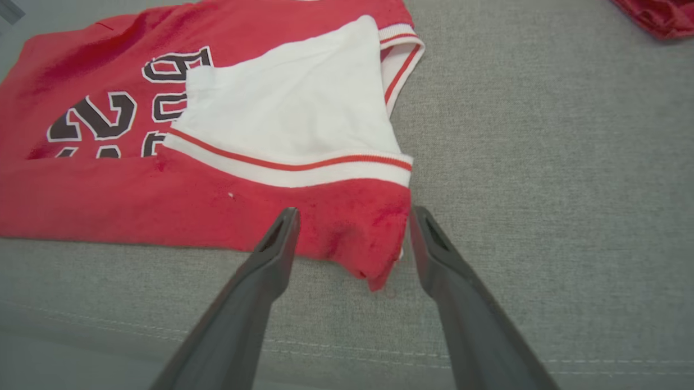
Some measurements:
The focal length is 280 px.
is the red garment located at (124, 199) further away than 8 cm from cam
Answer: yes
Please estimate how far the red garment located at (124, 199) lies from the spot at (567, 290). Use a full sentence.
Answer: distance from the red garment located at (124, 199) to the spot at (567, 290) is roughly 25.3 cm
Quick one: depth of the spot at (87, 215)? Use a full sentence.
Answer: From the lens, the spot at (87, 215) is about 17.2 cm away.
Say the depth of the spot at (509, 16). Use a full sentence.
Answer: The estimated depth of the spot at (509, 16) from the camera is 18.9 cm.
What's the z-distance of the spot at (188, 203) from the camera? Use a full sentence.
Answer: The depth at the spot at (188, 203) is 16.3 cm.
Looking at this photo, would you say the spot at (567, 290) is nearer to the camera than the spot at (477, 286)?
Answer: no
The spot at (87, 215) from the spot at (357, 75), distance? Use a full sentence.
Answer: The real-world distance between the spot at (87, 215) and the spot at (357, 75) is approximately 19.5 cm.
